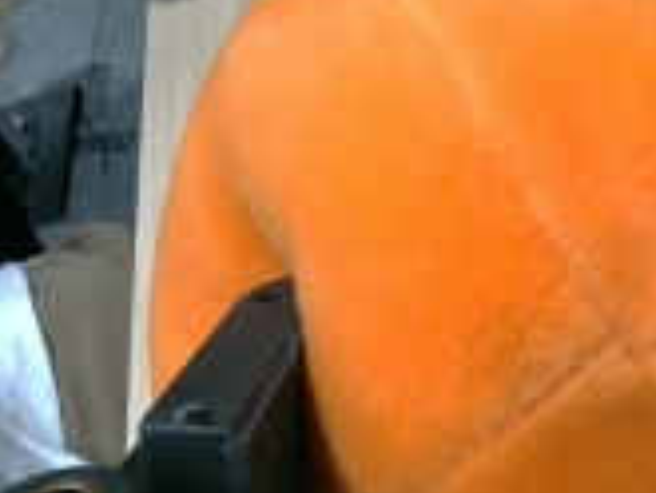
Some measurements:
From the lens, point (586, 85) is about 0.075 m away.
Looking through the camera, point (590, 339) is about 0.070 m away.
The ball seen at (542, 192) appears at a camera distance of 0.072 m.
The range from the camera to point (411, 105) is 0.078 m.
Along the camera's viewing axis, point (399, 399) is 0.075 m out.
Along the camera's viewing axis, point (387, 29) is 0.082 m out.
In the real scene, point (387, 29) and the ball seen at (542, 192) are separated by 0.022 m, point to point.
